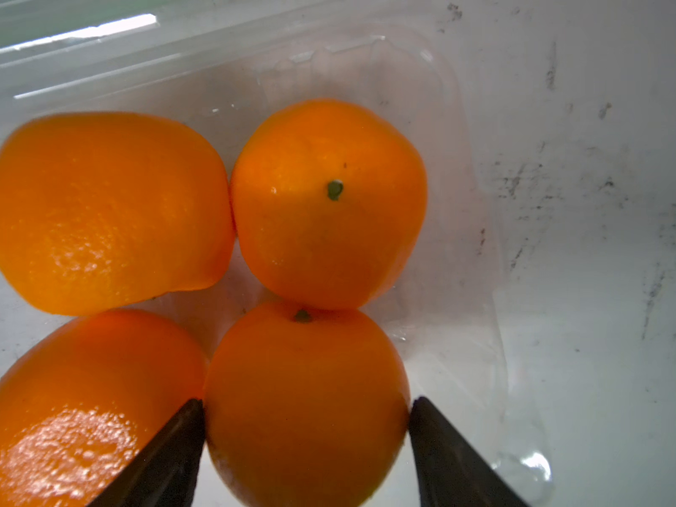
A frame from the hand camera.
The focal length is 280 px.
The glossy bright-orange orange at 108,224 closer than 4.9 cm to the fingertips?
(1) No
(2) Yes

1

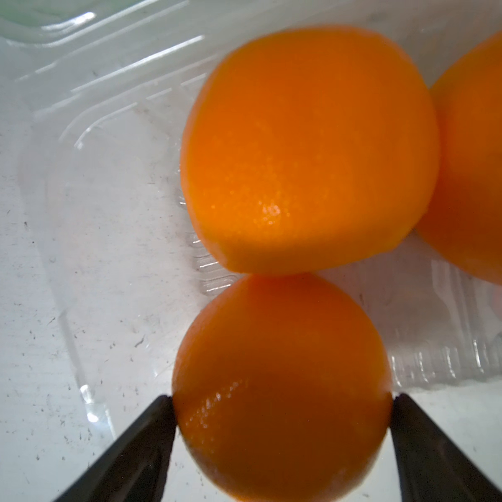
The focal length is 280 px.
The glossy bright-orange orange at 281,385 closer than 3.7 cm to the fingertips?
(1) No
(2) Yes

2

